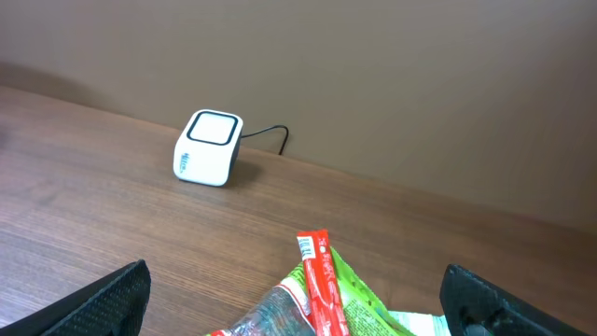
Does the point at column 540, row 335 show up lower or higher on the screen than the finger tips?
lower
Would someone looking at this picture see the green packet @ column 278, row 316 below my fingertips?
yes
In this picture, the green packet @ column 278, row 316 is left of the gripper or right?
left
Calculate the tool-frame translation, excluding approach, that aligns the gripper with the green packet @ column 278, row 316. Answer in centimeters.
left by 1.6 cm, down by 15.8 cm
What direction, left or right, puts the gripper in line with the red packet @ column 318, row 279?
right
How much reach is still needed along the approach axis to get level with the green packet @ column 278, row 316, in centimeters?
11.4 cm
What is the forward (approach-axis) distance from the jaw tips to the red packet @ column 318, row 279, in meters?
0.145 m
